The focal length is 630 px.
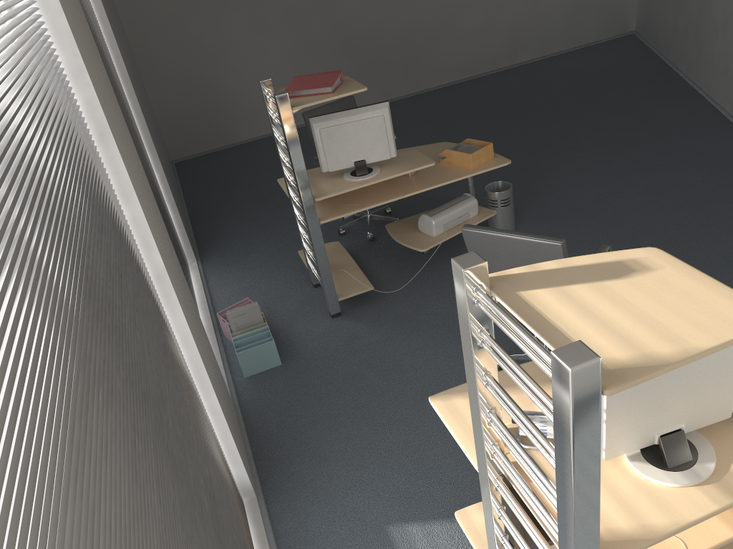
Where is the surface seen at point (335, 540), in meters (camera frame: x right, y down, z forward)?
(-0.14, 1.20, 2.86)

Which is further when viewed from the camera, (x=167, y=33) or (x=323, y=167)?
(x=167, y=33)

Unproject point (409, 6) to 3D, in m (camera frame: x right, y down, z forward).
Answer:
(0.55, -3.48, 8.21)

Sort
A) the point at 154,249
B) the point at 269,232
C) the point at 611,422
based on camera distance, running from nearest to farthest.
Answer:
the point at 611,422 → the point at 154,249 → the point at 269,232

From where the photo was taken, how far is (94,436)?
39.6 inches

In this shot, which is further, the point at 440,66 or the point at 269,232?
the point at 440,66

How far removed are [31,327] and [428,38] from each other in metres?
8.35

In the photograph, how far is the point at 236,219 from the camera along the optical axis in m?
6.16

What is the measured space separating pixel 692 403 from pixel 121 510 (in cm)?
152

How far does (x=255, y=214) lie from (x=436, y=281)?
7.74 ft

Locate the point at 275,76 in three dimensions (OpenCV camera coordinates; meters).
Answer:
(-1.15, -2.50, 8.03)

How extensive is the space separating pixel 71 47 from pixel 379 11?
22.1 ft

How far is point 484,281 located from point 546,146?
198 inches

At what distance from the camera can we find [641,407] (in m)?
1.74

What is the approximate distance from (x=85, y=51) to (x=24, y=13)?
52 cm

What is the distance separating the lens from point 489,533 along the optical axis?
2.26m

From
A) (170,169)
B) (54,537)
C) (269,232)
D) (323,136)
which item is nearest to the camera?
(54,537)

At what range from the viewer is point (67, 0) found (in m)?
2.19

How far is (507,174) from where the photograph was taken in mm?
5921

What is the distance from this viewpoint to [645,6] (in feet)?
28.9

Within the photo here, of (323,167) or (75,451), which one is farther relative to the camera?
(323,167)

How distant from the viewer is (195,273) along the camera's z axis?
17.2 feet

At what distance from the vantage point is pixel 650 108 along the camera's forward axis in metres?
6.72
